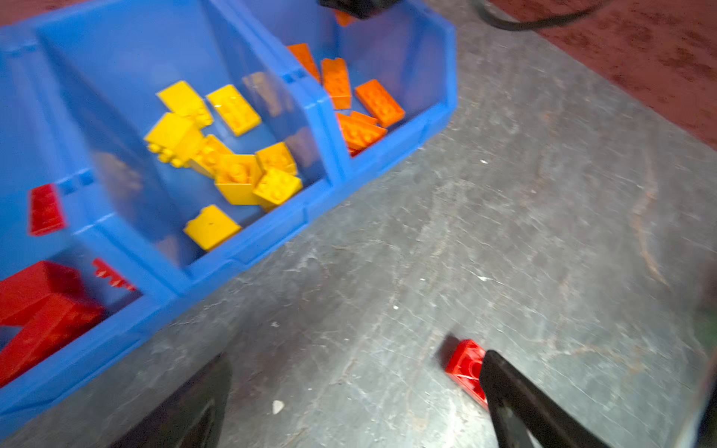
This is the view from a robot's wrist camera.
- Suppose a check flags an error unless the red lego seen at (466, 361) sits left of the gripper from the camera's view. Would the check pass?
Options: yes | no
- no
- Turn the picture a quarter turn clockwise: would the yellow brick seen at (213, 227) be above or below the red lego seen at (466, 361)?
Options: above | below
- above
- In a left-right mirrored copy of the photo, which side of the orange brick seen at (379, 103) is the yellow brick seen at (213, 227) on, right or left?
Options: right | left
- right
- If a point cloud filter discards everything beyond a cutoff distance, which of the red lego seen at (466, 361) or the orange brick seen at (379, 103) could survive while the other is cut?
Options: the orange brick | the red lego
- the red lego
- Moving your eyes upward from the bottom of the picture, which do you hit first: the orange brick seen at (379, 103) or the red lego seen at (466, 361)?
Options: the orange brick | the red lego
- the red lego
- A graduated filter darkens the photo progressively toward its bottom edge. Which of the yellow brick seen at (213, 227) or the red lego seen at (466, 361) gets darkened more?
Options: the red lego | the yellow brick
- the red lego
